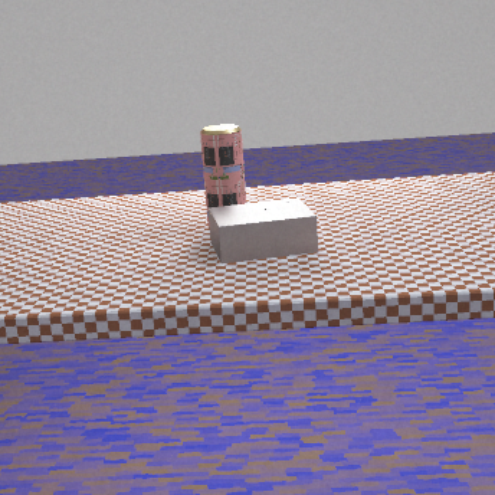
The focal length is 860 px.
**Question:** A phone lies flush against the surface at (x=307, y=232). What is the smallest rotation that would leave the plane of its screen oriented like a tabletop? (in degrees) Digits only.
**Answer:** 90

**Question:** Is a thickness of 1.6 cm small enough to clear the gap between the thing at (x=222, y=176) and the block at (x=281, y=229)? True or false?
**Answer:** True

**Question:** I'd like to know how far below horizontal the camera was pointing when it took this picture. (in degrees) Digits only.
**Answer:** 17

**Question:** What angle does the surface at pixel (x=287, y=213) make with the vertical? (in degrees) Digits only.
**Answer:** 88

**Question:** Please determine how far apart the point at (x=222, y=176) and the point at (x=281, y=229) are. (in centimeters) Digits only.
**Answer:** 13.9

